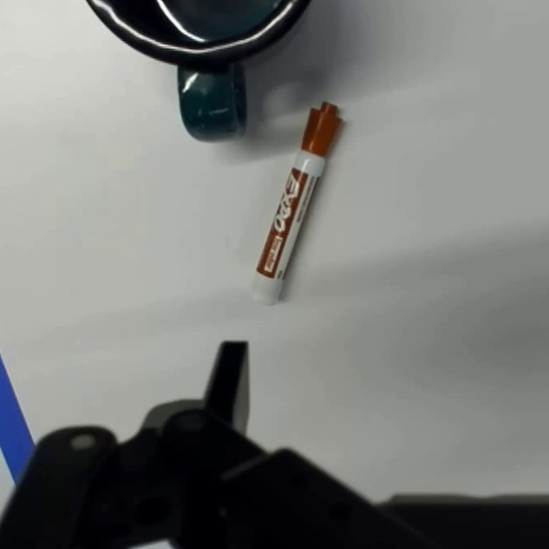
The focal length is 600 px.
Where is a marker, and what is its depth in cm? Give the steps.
Position in the image: (321, 128)
Edges: (260, 301), (330, 104)
Apparent size = √((330 - 260)² + (301 - 104)²) = 209 px
Physical size ≈ 12.5 cm
Distance from the camera = focal length · physical size / apparent size = 600 · 12.5 / 209 = 35.9 cm
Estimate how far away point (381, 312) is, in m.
0.38
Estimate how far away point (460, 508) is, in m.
0.10
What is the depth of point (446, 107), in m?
0.34
